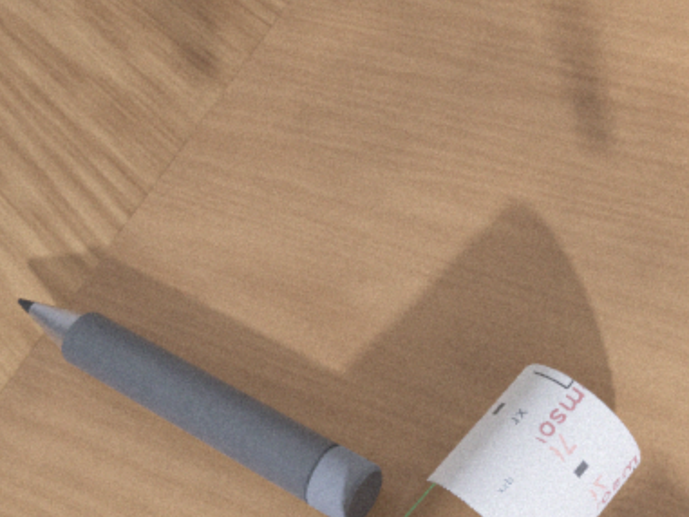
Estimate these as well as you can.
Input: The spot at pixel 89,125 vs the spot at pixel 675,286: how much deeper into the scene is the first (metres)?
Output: About 0.089 m
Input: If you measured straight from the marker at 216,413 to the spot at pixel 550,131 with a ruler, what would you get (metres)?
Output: About 0.129 m
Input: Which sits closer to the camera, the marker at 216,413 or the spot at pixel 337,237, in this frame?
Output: The marker at 216,413
